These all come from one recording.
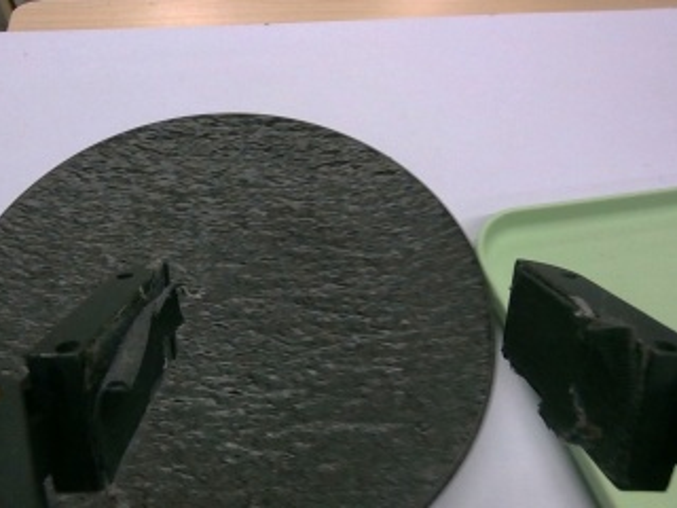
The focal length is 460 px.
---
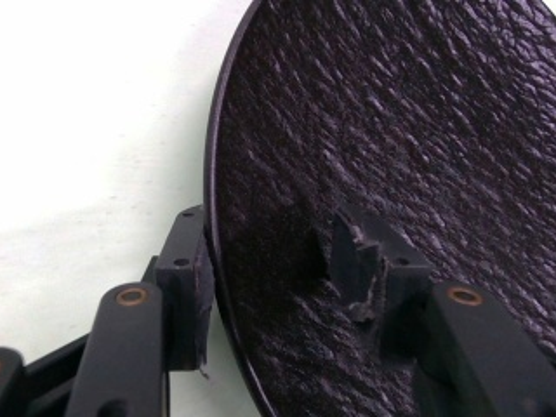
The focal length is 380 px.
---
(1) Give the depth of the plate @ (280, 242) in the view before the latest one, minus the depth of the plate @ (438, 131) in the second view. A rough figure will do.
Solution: 6 centimeters
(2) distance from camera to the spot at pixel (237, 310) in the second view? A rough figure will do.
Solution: 9 centimeters
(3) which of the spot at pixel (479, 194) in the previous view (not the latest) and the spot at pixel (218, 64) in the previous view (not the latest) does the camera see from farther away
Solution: The spot at pixel (218, 64) in the previous view (not the latest)
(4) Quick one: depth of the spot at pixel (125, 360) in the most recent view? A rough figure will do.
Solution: 5 centimeters
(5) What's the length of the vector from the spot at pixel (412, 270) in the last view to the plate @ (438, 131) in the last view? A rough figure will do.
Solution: 10 centimeters
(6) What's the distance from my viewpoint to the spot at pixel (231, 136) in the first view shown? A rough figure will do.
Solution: 24 centimeters
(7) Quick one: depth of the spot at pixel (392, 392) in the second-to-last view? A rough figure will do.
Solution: 18 centimeters
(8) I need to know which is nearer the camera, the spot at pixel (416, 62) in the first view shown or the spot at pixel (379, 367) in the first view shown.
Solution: The spot at pixel (379, 367) in the first view shown
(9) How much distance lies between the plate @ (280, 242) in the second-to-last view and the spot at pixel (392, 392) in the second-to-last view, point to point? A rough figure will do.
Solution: 8 centimeters
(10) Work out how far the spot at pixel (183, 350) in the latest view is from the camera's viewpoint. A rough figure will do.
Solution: 7 centimeters
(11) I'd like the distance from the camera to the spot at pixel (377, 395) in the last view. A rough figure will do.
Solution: 11 centimeters
